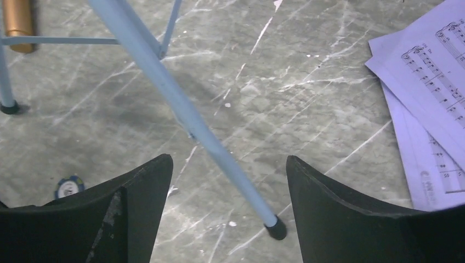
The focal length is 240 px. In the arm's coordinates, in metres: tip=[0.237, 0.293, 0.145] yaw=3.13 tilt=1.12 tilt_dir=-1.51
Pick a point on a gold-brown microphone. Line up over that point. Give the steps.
Gold-brown microphone: at (21, 13)
Going straight down, the gripper lands at: (250, 174)
Gap right in the picture: about -0.337 m
Gap up in the picture: about 0.238 m
Picture right, in the arm's axes = (cos(yaw), sin(yaw)) = (cos(3.13), sin(3.13)) = (-1.000, 0.012)
Picture up, in the arm's axes = (-sin(yaw), cos(yaw)) = (-0.012, -1.000)
Move = gap right * picture right + gap up * picture up = -0.337 * (-1.000, 0.012) + 0.238 * (-0.012, -1.000) = (0.334, -0.242) m
Goal = tip + move = (0.237, 0.293) + (0.334, -0.242) = (0.571, 0.051) m
Length of the move = sqrt(0.334^2 + (-0.242)^2) = 0.412 m
Lined up before moving (within 0.02 m)? 0.412 >= 0.02, so no
